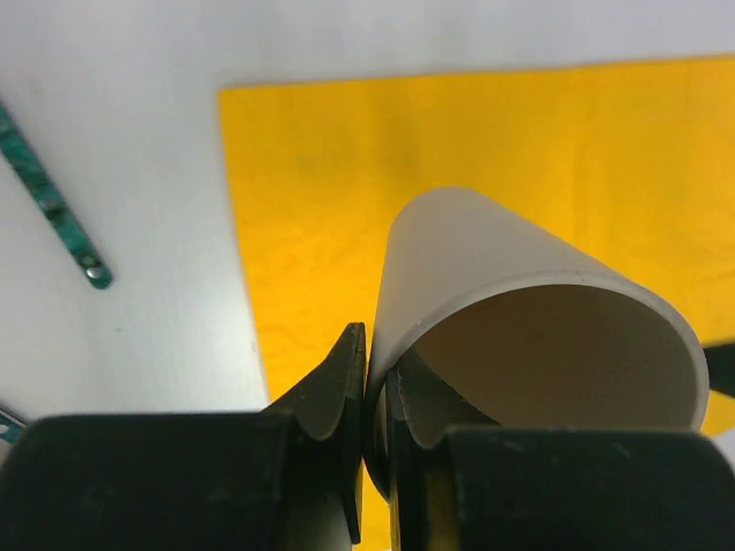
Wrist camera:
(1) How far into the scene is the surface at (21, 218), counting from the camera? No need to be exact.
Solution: 26cm
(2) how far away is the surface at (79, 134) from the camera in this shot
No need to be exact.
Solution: 26cm
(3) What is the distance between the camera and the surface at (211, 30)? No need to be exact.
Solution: 26cm
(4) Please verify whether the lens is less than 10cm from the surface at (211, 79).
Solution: no
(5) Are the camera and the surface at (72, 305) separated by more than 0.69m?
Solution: no
